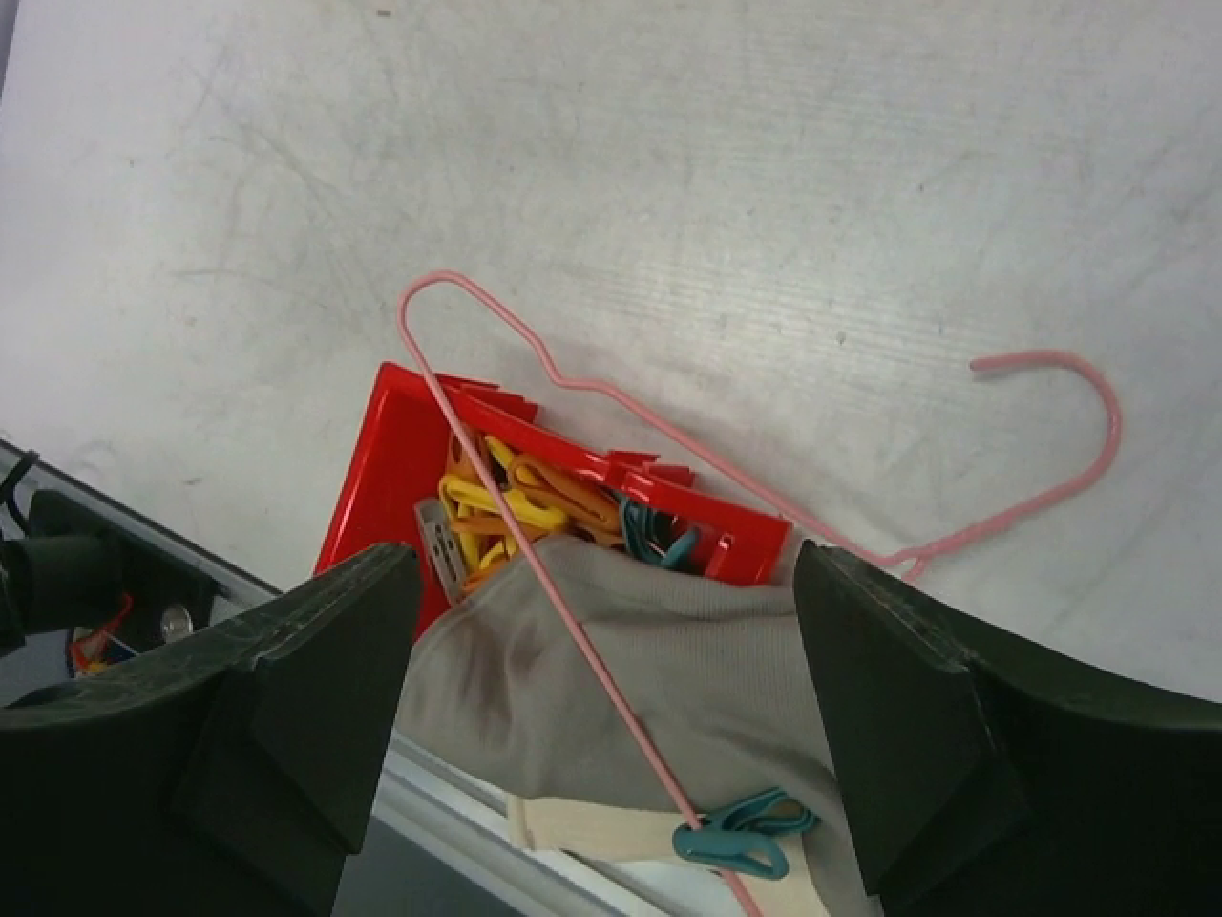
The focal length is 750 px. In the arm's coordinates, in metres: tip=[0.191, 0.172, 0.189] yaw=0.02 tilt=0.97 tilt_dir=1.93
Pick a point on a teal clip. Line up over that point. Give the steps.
Teal clip: at (732, 839)
Where the gripper would land: (774, 513)
Offset right in the image ≈ -0.010 m
Offset up in the image ≈ -0.118 m
Image right, in the arm's axes = (cos(yaw), sin(yaw)) = (cos(0.02), sin(0.02)) = (1.000, 0.020)
Image up, in the arm's axes = (-sin(yaw), cos(yaw)) = (-0.020, 1.000)
Move = offset right · image right + offset up · image up = -0.010 · (1.000, 0.020) + (-0.118) · (-0.020, 1.000) = (-0.008, -0.118) m
New position = tip + move = (0.191, 0.172) + (-0.008, -0.118) = (0.183, 0.054) m
Distance to move = √((-0.008)² + (-0.118)²) = 0.118 m
Lined up before moving (within 0.02 m)? 0.118 ≥ 0.02, so no
